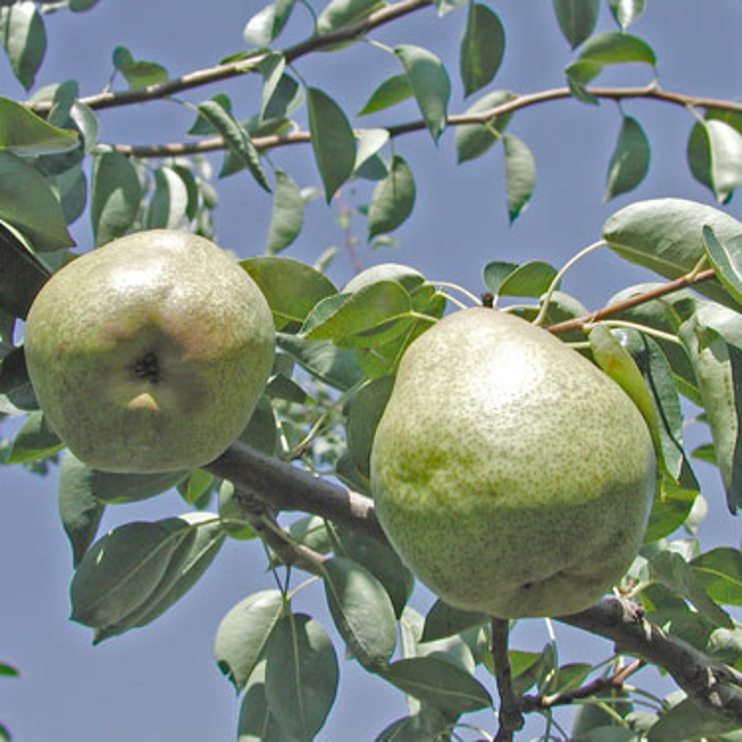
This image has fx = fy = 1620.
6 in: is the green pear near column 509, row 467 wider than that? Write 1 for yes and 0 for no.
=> 0
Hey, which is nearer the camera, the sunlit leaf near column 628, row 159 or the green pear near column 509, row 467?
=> The closer one is the green pear.
